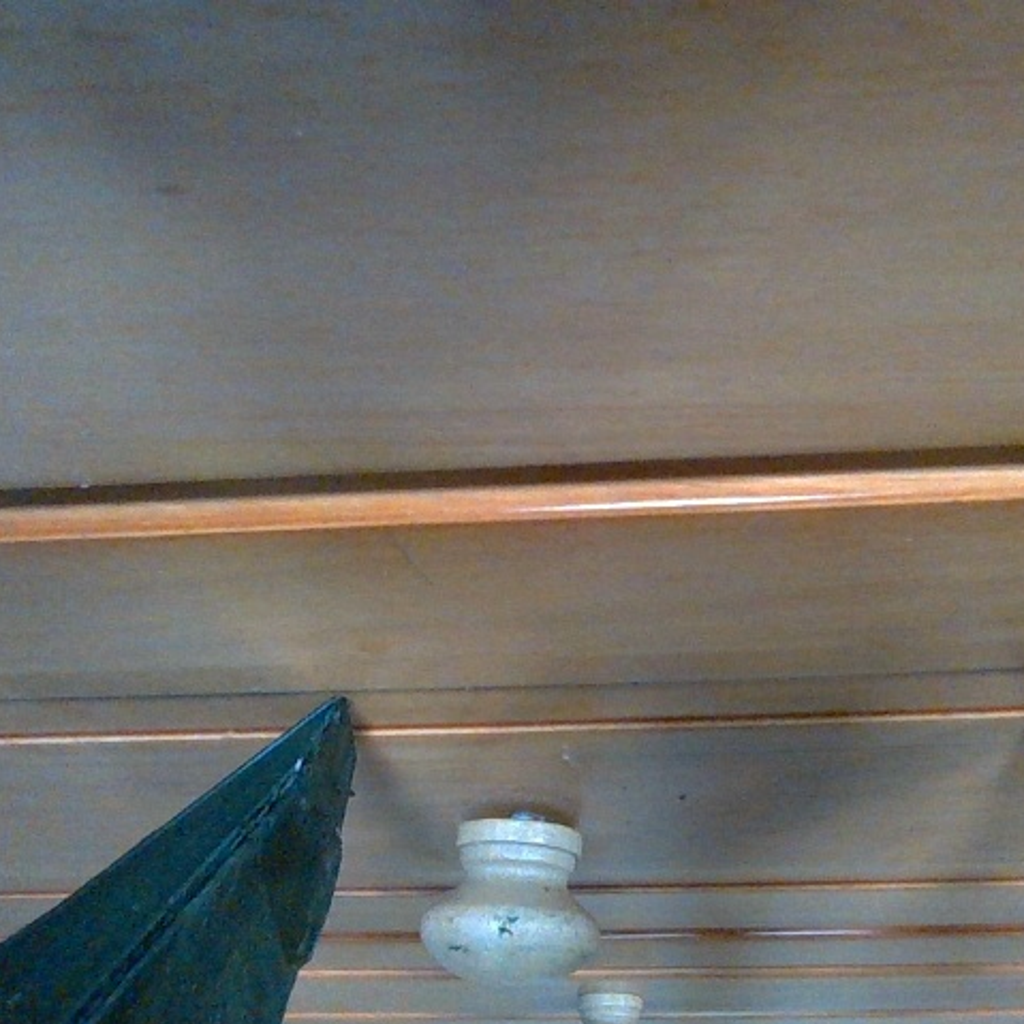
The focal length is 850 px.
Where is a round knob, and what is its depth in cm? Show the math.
Position in the image: (509, 909)
Endpoints: (508, 813), (508, 984)
Size in pixels = 984 − 813 = 171 px
Physical size ≈ 2.3 cm
Depth = focal length × physical size ÷ size in pixels = 850 × 2.3 ÷ 171 = 11.4 cm
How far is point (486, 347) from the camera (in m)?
0.061
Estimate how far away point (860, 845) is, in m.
0.129
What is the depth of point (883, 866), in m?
0.135
